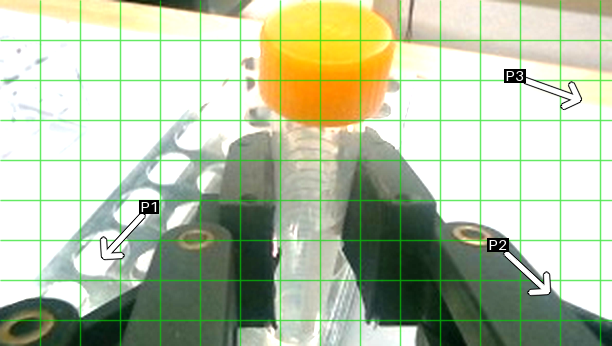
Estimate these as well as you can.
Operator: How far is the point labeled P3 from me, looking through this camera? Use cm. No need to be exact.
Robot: 39 cm
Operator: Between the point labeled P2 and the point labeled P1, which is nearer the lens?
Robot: The point labeled P2
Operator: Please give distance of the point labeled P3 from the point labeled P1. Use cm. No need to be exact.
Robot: 39 cm
